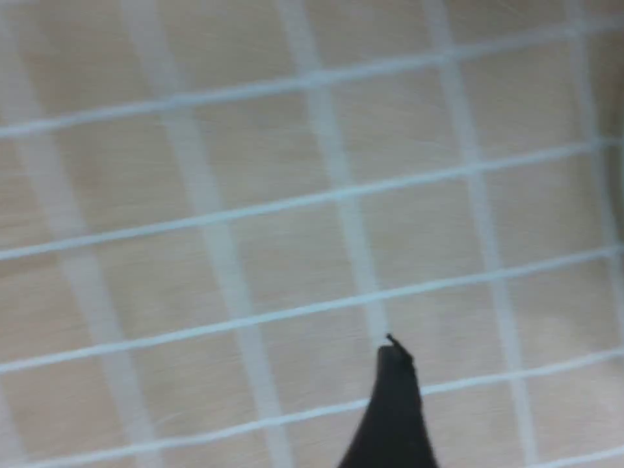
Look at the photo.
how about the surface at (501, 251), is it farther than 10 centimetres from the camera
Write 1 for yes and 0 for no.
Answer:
1
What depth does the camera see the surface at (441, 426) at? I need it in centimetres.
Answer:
8.2 centimetres.
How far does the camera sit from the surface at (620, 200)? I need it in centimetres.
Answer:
21.4 centimetres.
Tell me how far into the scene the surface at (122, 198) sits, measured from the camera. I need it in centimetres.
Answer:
19.7 centimetres.
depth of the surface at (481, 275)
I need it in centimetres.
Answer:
21.5 centimetres.
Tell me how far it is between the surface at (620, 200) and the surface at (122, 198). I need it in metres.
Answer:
0.177 metres.
